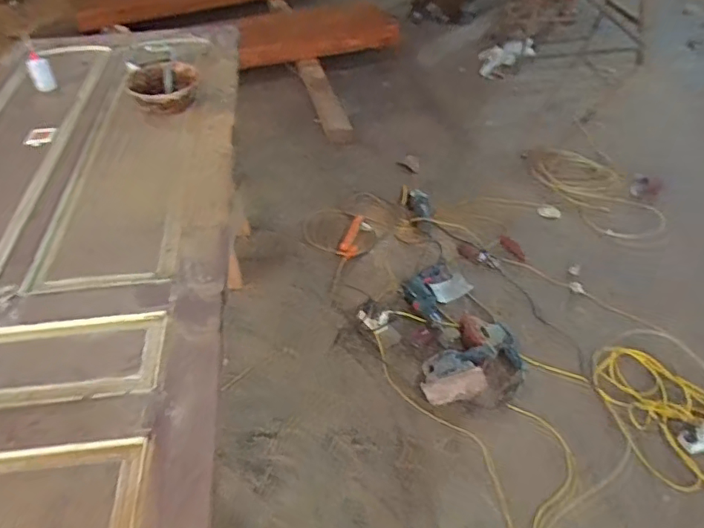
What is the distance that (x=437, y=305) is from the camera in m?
1.896

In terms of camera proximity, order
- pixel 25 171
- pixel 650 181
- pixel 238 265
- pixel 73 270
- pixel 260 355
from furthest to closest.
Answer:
pixel 650 181 > pixel 238 265 > pixel 260 355 > pixel 25 171 > pixel 73 270

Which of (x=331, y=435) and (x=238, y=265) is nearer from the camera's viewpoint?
(x=331, y=435)

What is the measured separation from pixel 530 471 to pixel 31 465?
1295 mm

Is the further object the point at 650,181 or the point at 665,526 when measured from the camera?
the point at 650,181

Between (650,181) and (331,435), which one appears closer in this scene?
(331,435)

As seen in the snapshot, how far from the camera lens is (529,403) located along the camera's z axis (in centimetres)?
163.1

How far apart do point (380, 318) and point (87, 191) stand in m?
1.056

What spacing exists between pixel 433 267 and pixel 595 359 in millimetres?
661

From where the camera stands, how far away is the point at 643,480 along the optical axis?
4.859ft

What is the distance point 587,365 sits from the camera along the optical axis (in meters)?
1.708

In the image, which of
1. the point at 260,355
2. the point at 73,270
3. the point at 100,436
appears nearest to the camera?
the point at 100,436

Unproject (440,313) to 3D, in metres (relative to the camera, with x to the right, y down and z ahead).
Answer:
(0.313, 0.178, 1.867)

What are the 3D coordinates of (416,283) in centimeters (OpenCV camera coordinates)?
(24.2, 7.4, 195.6)

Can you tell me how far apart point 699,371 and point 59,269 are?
184.3 centimetres

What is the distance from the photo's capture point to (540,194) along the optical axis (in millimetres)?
2457

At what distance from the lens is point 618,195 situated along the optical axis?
8.010ft

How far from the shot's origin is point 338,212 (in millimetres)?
2494

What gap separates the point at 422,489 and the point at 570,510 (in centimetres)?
40.2

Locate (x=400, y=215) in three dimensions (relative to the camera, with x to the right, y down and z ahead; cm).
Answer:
(21.2, -21.1, 230.0)

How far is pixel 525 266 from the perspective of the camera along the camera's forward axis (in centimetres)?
214.6

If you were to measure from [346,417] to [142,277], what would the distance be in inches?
34.03

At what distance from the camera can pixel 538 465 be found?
1507 millimetres
